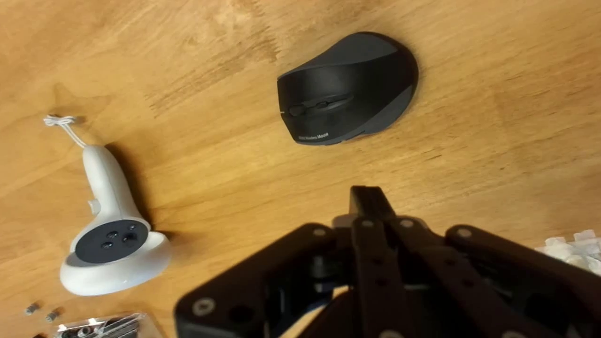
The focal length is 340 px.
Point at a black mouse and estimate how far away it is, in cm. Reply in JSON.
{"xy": [357, 89], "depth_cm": 23.0}
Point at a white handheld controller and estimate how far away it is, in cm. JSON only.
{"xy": [113, 211], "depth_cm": 32.6}
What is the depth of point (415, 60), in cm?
23.6
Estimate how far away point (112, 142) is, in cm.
34.1
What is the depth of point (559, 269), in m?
0.10
